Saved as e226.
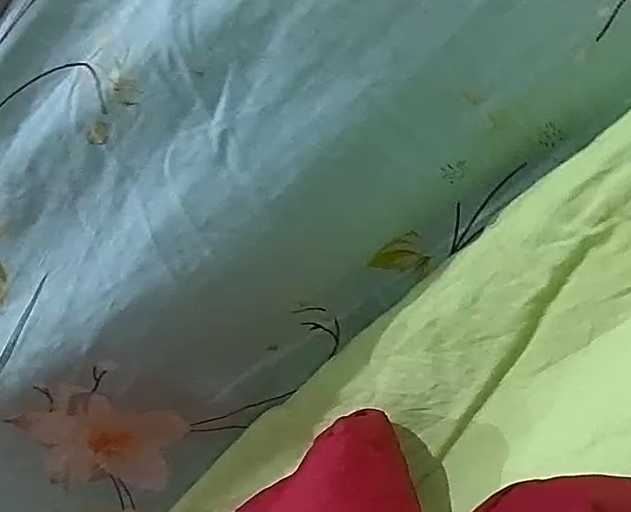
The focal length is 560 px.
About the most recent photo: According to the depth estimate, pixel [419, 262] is 24.4 cm from the camera.
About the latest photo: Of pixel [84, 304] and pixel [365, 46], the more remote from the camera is pixel [84, 304].
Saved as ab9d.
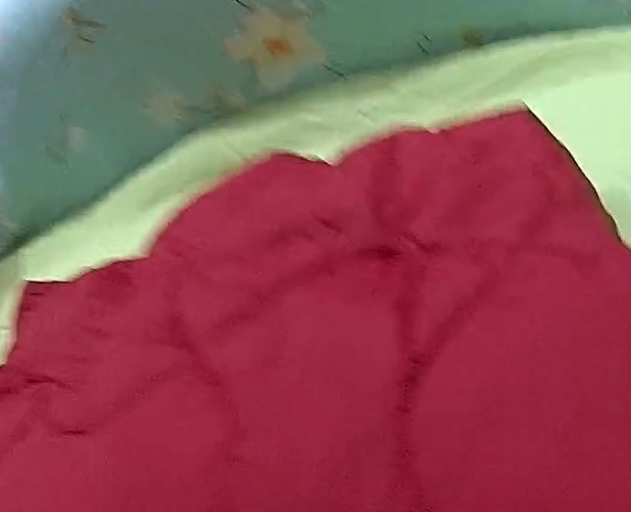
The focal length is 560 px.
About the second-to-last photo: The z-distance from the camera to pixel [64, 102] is 22.9 cm.
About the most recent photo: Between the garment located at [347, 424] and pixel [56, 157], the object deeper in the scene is pixel [56, 157].
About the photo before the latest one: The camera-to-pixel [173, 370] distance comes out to 27.2 cm.
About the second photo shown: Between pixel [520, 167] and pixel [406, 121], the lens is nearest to pixel [520, 167].
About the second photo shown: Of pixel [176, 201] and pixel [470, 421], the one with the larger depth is pixel [176, 201].
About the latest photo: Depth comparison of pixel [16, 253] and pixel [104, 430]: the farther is pixel [16, 253].
